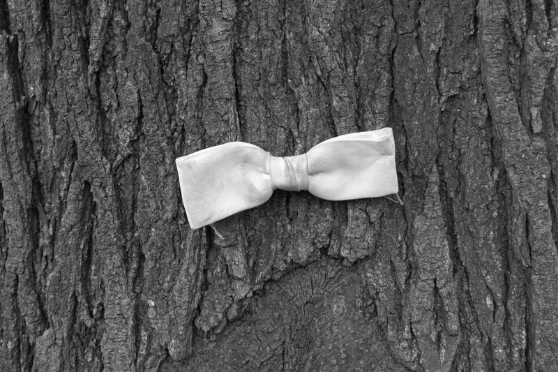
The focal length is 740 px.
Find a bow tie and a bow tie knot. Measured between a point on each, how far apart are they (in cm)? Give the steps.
Bow tie: pixel (266, 174), depth ≈ 40.2 cm
Bow tie knot: pixel (289, 172), depth ≈ 39.8 cm
Offset across the image ≈ 1.3 cm
Depth offset = 40.2 − 39.8 = 0.4 cm
Straight-line distance = √(offset across the image² + depth offset²) = √(1.3² + 0.4²) = 1.4 cm
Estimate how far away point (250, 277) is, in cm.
41.5
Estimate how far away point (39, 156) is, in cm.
42.0
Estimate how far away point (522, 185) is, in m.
0.414
